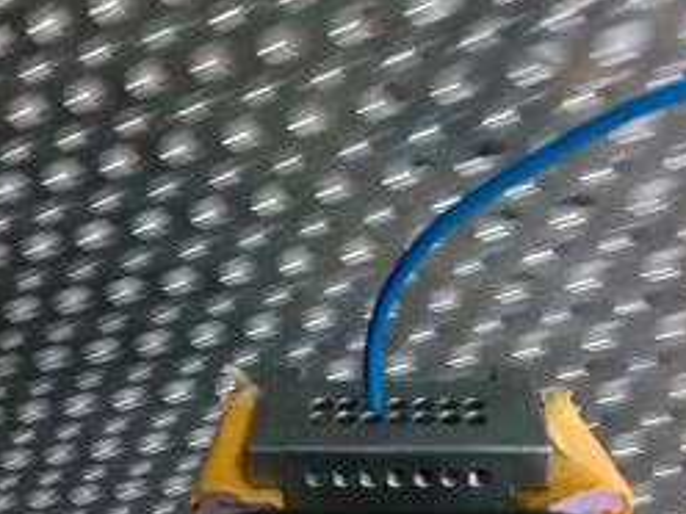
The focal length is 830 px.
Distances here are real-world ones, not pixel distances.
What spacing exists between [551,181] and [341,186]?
0.056m

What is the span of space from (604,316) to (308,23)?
0.366 feet

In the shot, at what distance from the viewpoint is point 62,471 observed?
0.312 meters

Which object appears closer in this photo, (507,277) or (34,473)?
(507,277)

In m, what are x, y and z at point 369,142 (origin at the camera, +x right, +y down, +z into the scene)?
(0.007, -0.030, 0.222)

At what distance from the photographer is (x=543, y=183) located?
215 millimetres

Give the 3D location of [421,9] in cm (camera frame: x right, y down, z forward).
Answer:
(1.9, -5.9, 20.3)

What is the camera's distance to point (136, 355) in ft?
0.906

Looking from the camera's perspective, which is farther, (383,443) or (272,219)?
(272,219)

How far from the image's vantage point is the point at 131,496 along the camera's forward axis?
0.310 m

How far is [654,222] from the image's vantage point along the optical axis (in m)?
0.213

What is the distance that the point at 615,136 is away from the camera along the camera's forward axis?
205 mm

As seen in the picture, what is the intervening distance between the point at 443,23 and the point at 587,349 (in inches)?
3.92

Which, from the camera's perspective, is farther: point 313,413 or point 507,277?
point 507,277

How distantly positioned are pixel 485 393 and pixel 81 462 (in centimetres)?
22.8

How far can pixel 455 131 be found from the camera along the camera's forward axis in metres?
0.215

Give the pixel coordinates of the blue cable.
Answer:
[565,145]

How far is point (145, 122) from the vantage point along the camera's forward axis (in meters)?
0.235
